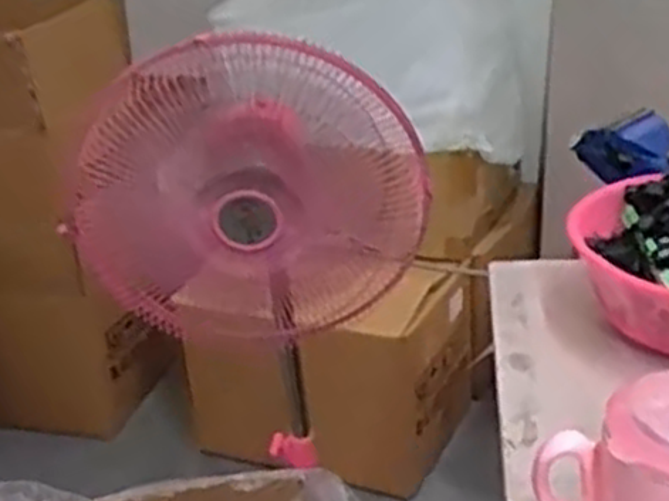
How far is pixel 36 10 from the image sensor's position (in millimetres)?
1614

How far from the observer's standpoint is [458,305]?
1660 mm

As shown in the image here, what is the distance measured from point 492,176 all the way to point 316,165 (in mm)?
718

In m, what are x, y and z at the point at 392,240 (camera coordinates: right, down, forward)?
(0.057, -0.010, 1.031)

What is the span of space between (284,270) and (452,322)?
645 mm

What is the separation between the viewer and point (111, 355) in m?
1.95

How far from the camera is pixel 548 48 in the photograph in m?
1.78

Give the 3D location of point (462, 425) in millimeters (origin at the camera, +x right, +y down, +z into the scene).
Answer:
(215, 294, 1753)

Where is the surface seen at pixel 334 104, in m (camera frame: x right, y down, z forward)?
(0.000, -0.144, 1.037)

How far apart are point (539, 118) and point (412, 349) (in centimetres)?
54.1

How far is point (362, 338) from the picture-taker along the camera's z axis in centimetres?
151.9

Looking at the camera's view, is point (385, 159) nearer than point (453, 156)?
Yes

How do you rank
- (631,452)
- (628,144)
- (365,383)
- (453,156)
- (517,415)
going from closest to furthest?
(631,452)
(517,415)
(628,144)
(365,383)
(453,156)

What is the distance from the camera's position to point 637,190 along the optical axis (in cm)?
75.3

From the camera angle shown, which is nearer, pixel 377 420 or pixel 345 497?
pixel 345 497

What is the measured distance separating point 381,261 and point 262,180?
0.15 m

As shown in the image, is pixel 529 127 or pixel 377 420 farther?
pixel 529 127

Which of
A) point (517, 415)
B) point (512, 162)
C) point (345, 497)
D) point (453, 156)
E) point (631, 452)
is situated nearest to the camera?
point (631, 452)

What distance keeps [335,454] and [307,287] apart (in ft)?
1.85

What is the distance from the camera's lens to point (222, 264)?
141.7cm

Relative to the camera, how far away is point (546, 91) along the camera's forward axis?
1.81 m

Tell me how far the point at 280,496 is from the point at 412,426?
574 millimetres

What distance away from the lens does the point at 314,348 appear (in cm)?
149.5
